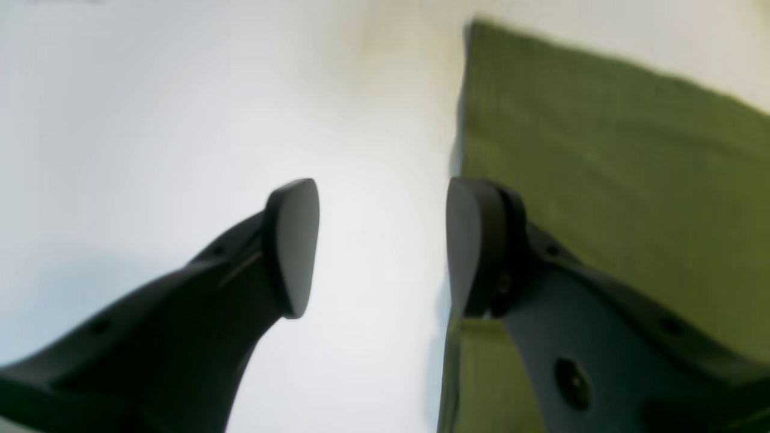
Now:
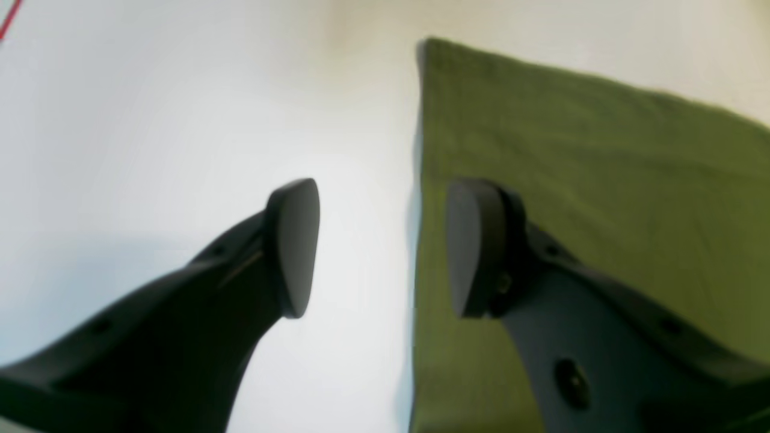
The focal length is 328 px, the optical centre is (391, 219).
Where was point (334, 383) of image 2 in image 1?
[387, 295]
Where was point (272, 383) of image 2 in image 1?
[335, 290]
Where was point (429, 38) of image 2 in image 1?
[475, 18]
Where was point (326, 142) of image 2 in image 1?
[386, 102]
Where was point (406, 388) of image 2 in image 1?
[448, 305]
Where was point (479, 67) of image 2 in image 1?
[519, 47]
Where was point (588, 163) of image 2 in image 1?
[615, 133]
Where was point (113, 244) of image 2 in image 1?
[212, 171]
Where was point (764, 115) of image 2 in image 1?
out of view
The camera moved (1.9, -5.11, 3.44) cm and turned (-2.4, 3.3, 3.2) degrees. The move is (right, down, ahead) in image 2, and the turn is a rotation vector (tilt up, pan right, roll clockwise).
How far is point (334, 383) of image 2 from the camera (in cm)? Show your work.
Match in image 1: (387, 295)
Lens distortion: small
Without the rotation = (387, 295) rotated by (2.4, -3.3, -3.2) degrees = (372, 281)
Parallax in y = 281 - 383 = -102 px
Pixels from centre = 281 - 219 = 62 px
Depth = (focal length * move down - pixels from centre * move ahead) / parallax = (328 * (-5.11) - 62 * 3.44) / (-102) = (-1676.08 - 213.28) / (-102) = -1889.36 / (-102) = 18.5 cm
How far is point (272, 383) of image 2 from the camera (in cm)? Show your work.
Match in image 1: (335, 290)
Lens distortion: small
Without the rotation = (335, 290) rotated by (2.4, -3.3, -3.2) degrees = (320, 280)
Parallax in y = 280 - 383 = -103 px
Pixels from centre = 280 - 219 = 61 px
Depth = (focal length * move down - pixels from centre * move ahead) / parallax = (328 * (-5.11) - 61 * 3.44) / (-103) = (-1676.08 - 209.84) / (-103) = -1885.92 / (-103) = 18.3 cm
